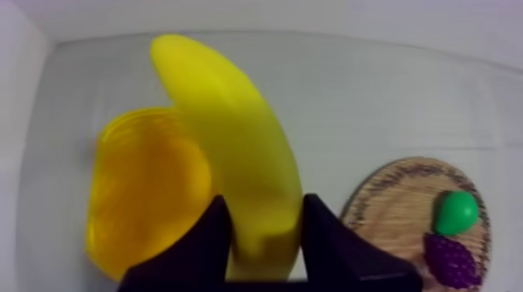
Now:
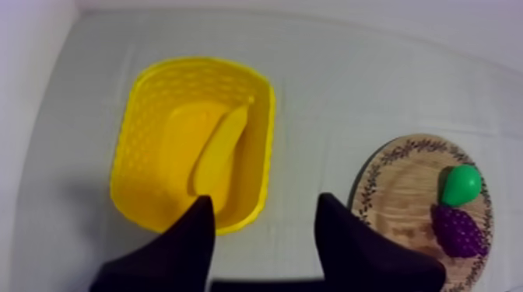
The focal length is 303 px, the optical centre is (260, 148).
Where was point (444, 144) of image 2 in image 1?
[440, 167]
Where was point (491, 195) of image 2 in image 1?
[490, 217]
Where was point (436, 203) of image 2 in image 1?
[429, 231]
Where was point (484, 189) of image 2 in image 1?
[483, 211]
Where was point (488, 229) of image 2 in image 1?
[485, 254]
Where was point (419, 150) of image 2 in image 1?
[411, 176]
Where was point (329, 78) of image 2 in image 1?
[313, 100]
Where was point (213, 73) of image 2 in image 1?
[179, 118]
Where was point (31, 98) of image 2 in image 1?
[12, 141]
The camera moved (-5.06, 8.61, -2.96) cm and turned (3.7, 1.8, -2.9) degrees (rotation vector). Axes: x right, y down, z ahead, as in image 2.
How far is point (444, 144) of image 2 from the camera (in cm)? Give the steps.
Match in image 1: (440, 167)
Lens distortion: too large to triangulate
Depth: about 50.2 cm
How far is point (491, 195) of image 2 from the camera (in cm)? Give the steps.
Match in image 1: (490, 217)
Lens distortion: too large to triangulate
Depth: about 49.0 cm
